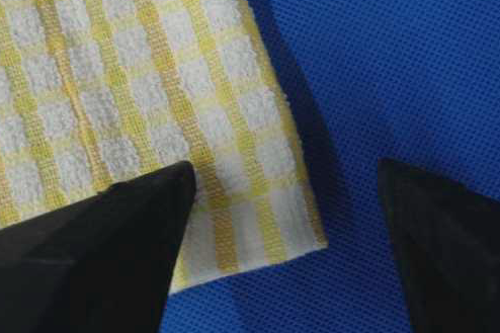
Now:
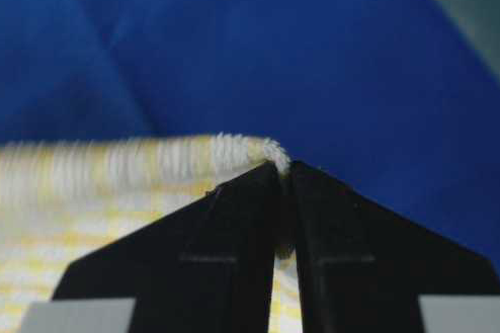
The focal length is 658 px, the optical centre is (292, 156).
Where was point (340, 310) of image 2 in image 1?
on the gripper
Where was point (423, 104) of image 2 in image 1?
out of view
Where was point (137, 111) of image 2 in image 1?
out of view
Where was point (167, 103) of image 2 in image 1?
out of view
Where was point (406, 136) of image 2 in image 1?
out of view
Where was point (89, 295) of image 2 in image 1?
on the gripper
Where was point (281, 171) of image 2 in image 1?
on the gripper
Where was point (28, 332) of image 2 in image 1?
moved
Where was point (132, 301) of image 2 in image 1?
on the gripper
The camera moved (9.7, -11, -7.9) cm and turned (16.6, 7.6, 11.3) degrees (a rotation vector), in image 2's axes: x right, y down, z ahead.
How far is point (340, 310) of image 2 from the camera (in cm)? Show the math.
In image 1: it moves with the camera, so can't triangulate
Depth by eye ≈ 8.0 cm
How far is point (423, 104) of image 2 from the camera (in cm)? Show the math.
In image 1: out of view, so can't triangulate
Depth by eye ≈ 30.9 cm
